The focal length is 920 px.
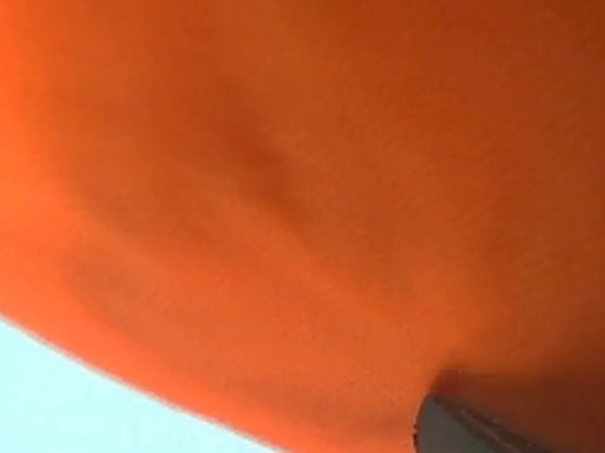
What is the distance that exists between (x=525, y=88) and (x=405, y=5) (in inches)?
0.72

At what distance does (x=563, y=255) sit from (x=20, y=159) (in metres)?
0.105

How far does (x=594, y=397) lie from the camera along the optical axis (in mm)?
135

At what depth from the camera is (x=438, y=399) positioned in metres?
0.145

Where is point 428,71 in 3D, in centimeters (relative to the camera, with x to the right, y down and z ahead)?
(1.6, -2.0, 12.5)

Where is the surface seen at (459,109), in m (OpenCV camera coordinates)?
(0.020, -0.015, 0.125)

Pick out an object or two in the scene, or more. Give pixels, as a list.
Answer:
- orange cloth (303, 90)

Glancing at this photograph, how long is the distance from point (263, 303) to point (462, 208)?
0.042 meters

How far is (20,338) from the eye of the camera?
0.256m

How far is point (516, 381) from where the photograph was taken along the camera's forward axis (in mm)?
139

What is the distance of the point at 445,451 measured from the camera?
0.140 metres

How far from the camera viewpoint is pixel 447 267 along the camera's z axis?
0.447ft

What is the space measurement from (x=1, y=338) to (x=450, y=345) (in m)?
0.163

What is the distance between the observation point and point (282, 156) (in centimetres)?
14.8

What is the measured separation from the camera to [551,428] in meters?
0.141
